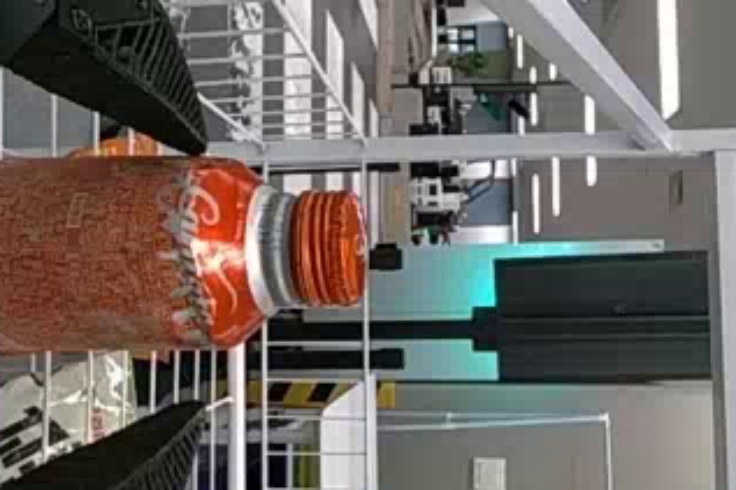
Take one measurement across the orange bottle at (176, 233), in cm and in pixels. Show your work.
Actual size ≈ 5.8 cm
Endpoints: (176, 156), (176, 347)
Apparent size = 347 − 156 = 191 px
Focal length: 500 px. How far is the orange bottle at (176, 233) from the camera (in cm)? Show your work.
Depth = focal length × actual size / apparent size = 500 × 5.8 / 191 = 15.2 cm
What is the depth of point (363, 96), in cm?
515.3
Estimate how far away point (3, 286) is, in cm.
14.3
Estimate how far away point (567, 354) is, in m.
1.271
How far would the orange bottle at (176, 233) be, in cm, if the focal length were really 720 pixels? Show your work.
Depth = focal length × actual size / apparent size = 720 × 5.8 / 191 = 21.9 cm
